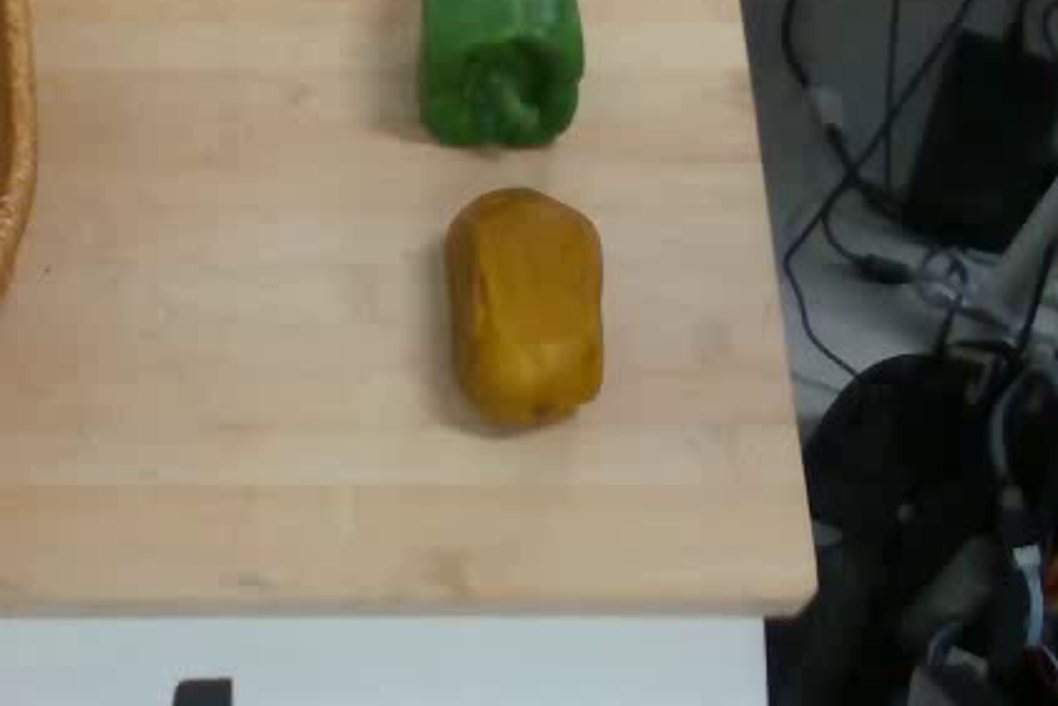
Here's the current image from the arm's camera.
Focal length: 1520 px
For the brownish-yellow fruit at (523, 255), is its width over 3 centimetres? (yes/no)
Yes
wondering how long the brownish-yellow fruit at (523, 255) is
I need it in cm. A rough figure will do.
9 centimetres
Estimate depth: the brownish-yellow fruit at (523, 255). I need it in cm. A rough figure will do.
54 centimetres
